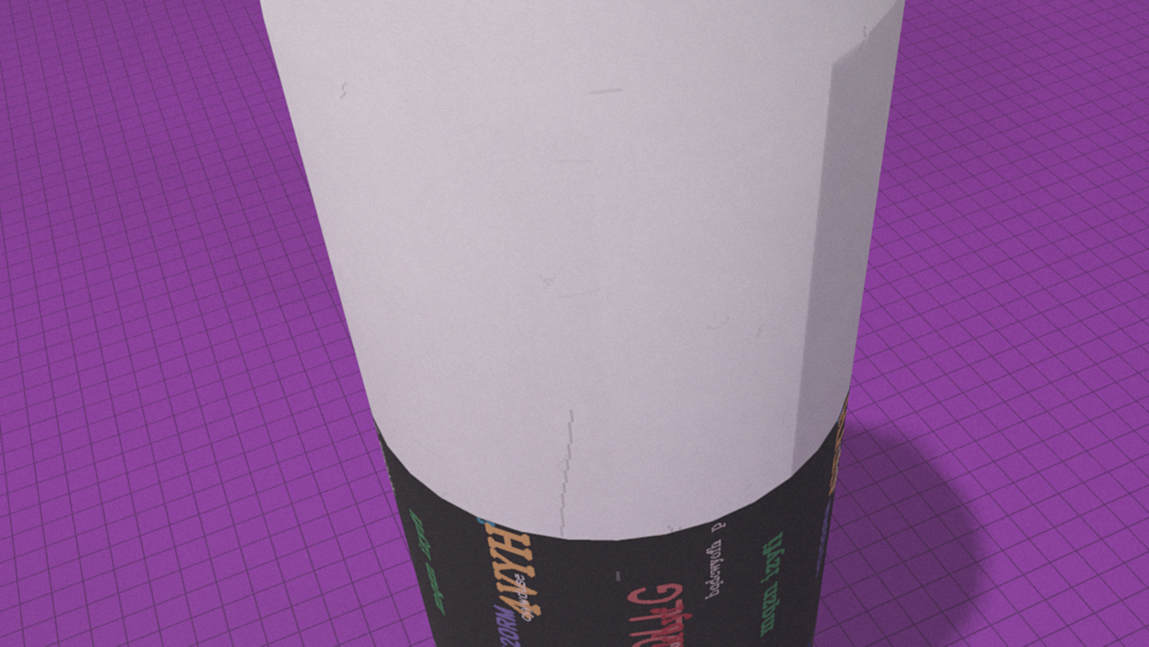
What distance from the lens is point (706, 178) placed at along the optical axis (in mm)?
139

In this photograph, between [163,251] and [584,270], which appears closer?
[584,270]

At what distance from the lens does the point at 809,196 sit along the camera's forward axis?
15.0 cm

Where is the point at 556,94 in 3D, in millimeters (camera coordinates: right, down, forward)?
(-2, -25, 130)

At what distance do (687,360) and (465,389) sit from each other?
0.104ft

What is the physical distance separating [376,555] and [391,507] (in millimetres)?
19

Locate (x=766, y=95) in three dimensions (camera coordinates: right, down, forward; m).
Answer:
(0.022, -0.026, 0.135)

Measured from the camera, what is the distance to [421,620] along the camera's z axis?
0.356 meters

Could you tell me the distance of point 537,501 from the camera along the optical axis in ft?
0.592

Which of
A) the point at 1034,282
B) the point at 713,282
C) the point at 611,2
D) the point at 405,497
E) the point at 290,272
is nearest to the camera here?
the point at 611,2

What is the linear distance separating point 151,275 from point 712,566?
0.349 meters

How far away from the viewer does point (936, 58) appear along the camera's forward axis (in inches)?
21.87

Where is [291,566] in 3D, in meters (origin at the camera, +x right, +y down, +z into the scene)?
(-0.089, 0.076, 0.373)

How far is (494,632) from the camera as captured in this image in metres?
0.215

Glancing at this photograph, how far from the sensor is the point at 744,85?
0.133 m

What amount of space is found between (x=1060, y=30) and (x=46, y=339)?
47.1 cm

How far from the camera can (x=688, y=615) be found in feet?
0.666

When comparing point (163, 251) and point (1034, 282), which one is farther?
point (163, 251)

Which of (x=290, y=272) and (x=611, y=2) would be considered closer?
(x=611, y=2)

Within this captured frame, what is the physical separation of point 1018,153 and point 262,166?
32.7cm

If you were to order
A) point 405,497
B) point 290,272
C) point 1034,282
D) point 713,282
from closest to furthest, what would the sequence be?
point 713,282, point 405,497, point 1034,282, point 290,272

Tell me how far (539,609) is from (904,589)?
18.6cm

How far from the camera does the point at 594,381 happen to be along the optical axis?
0.524 feet
